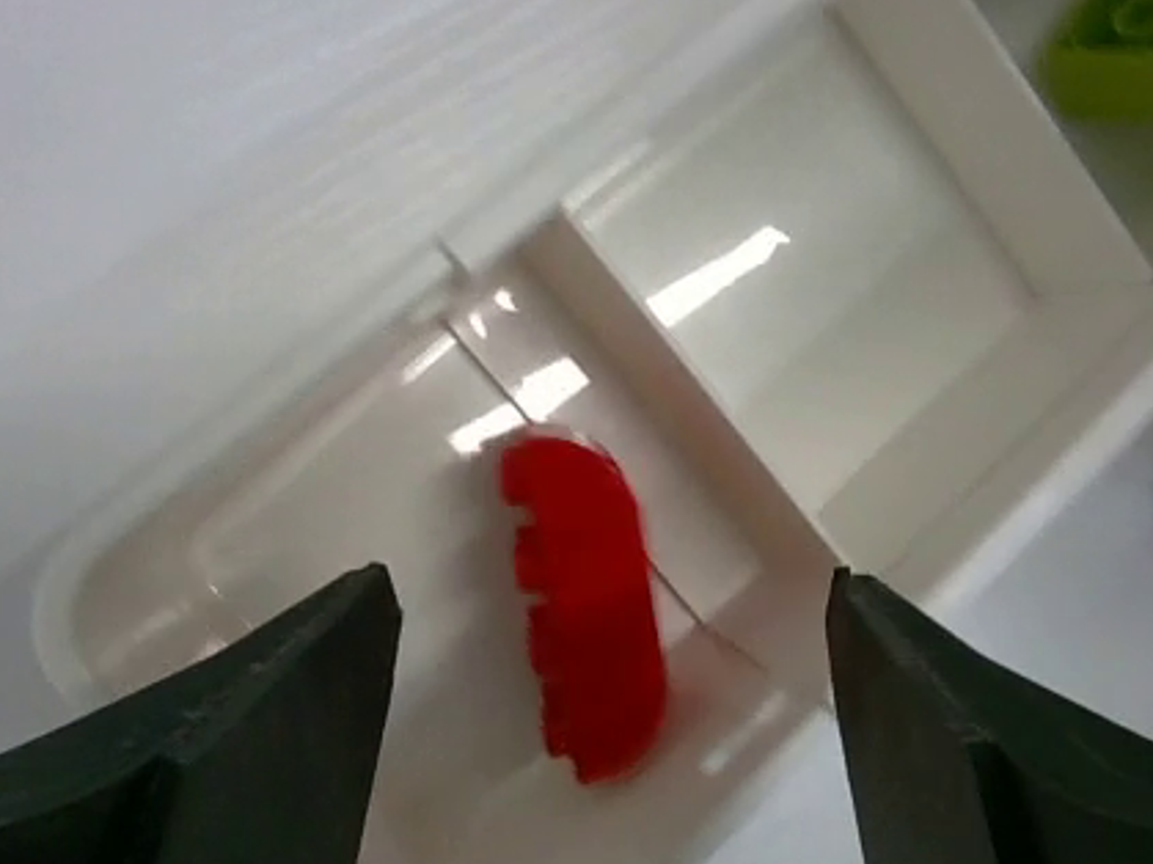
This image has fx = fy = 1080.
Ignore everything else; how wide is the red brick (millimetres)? 23
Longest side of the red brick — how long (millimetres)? 60
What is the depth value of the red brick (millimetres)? 190
